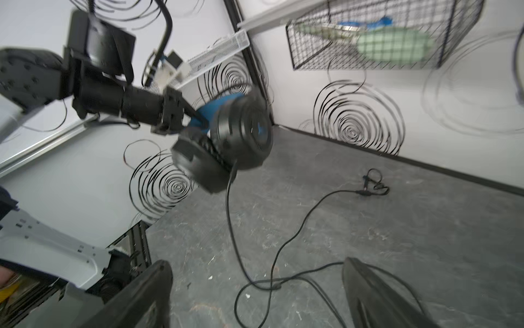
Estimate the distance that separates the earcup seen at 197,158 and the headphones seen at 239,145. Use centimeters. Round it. Around 6 cm.
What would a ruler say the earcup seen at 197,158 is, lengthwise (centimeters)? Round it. Around 8 cm.
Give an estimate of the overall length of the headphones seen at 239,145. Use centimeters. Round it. Around 14 cm.
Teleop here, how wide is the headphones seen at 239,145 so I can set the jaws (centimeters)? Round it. Around 8 cm.
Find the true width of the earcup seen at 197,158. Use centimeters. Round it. Around 5 cm.
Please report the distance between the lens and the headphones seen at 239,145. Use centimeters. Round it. Around 24 cm.
